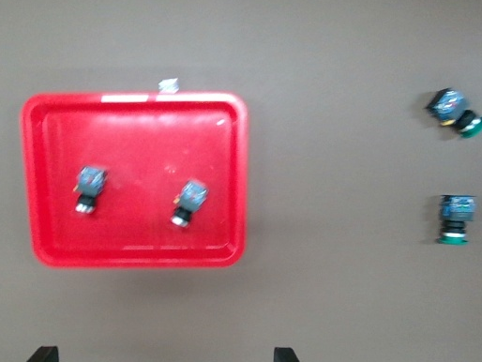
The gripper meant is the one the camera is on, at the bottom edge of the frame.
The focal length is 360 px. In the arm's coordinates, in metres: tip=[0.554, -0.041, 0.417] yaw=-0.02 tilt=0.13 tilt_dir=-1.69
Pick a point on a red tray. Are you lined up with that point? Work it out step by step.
Red tray: at (136, 242)
Going straight down, the gripper lands at: (186, 204)
Error right in the picture ≈ -0.084 m
Error up in the picture ≈ -0.068 m
Picture right, in the arm's axes = (cos(yaw), sin(yaw)) = (cos(-0.02), sin(-0.02)) = (1.000, -0.020)
Picture up, in the arm's axes = (-sin(yaw), cos(yaw)) = (0.020, 1.000)
Move = error right × picture right + error up × picture up = -0.084 × (1.000, -0.020) + (-0.068) × (0.020, 1.000) = (-0.085, -0.066) m
Target = tip + move = (0.554, -0.041) + (-0.085, -0.066) = (0.469, -0.107) m
Distance to move = √((-0.085)² + (-0.066)²) = 0.108 m
Lined up (within 0.02 m)? 0.108 ≥ 0.02, so no
